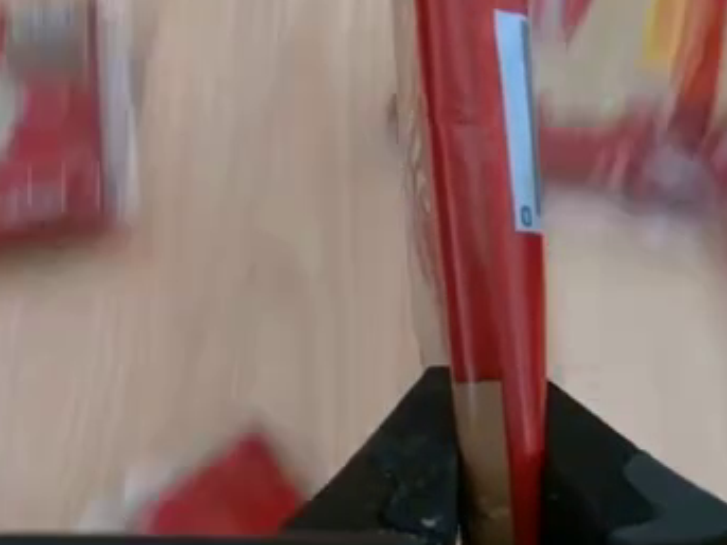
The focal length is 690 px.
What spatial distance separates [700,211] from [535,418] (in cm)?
16.9

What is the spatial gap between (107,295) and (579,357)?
14.3 cm

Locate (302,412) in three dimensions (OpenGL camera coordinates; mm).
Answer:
(-17, -40, -195)

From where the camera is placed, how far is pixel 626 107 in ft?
0.72

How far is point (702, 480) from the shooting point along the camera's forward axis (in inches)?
7.09

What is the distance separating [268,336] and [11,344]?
77mm

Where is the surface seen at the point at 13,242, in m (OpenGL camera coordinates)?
(-0.111, 0.009, -0.223)

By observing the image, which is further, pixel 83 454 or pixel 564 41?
pixel 564 41

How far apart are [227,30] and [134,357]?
125 mm

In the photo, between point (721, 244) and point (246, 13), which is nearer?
point (721, 244)

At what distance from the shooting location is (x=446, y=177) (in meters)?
0.08

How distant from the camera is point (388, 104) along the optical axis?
0.24 metres

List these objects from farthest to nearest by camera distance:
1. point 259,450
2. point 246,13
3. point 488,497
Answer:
1. point 246,13
2. point 259,450
3. point 488,497

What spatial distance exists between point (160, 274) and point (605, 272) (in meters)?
0.14

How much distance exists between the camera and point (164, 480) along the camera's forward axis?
0.19 m

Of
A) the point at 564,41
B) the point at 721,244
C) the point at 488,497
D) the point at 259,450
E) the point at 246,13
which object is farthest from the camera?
the point at 246,13

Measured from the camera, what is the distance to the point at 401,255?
0.21 m

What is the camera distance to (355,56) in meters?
0.25

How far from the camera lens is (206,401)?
0.649 feet

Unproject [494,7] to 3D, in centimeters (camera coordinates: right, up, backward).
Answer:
(1.6, 3.3, -8.4)

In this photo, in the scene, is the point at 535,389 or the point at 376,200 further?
the point at 376,200

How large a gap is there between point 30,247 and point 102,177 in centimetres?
3.3

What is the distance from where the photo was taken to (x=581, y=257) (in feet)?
0.69
